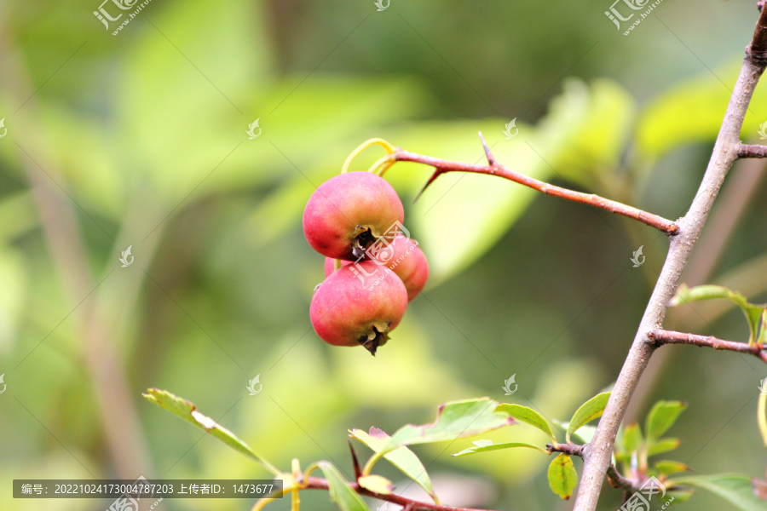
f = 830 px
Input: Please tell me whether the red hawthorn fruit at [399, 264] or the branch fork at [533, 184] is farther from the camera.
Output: red hawthorn fruit
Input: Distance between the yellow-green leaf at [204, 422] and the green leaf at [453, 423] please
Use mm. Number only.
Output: 35
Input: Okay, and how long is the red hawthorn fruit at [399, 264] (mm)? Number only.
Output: 18
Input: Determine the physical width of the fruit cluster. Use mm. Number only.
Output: 16
